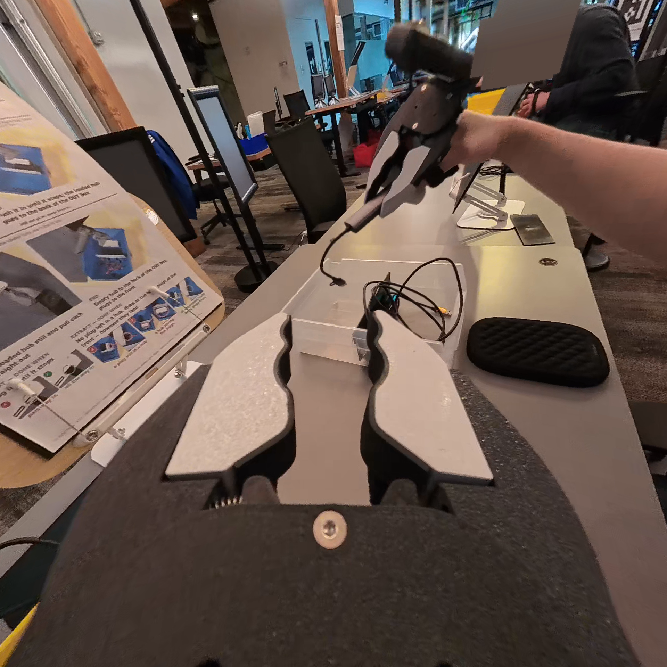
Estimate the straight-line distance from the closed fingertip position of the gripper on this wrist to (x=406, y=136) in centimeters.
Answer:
33.8

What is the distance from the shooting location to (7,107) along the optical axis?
0.342 metres

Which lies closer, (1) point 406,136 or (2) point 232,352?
(2) point 232,352

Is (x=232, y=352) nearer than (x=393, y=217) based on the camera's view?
Yes

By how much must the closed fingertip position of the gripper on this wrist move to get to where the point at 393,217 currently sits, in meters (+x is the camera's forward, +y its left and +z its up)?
(0.921, -0.228, 0.433)

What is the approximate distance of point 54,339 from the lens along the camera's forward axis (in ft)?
1.050

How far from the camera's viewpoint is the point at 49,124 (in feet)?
1.184

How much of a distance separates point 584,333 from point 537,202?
71.2cm

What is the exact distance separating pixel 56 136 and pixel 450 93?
0.489m

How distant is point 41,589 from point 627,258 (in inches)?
102.09

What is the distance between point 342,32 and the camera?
491.7 cm

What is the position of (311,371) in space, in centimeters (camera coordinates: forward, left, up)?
(52.1, 4.0, -7.2)

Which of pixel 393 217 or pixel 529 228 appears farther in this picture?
pixel 393 217

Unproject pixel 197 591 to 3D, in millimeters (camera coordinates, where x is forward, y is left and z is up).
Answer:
(42, 20, -39)

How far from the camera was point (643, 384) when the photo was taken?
1.099 metres

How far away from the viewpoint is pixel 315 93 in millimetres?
4273

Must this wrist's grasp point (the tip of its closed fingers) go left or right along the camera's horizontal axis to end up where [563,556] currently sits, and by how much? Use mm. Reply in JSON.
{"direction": "right", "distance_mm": 42}

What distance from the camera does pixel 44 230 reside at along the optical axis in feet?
1.071

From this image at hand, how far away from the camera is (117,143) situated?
730 millimetres

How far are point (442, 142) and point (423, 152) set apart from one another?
0.073ft

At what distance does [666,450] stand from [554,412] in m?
0.207

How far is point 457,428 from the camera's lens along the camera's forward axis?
0.073 metres

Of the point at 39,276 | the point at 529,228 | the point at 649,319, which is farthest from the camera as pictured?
the point at 649,319

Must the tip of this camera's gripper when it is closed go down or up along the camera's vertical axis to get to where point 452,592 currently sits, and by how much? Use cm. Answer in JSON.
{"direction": "down", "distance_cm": 4.8}

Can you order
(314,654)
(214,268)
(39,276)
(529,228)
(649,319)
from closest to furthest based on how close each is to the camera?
(314,654), (39,276), (529,228), (649,319), (214,268)

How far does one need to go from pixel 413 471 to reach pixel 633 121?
230.2 centimetres

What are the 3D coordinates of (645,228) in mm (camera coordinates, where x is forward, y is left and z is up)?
(293, -326, 110)
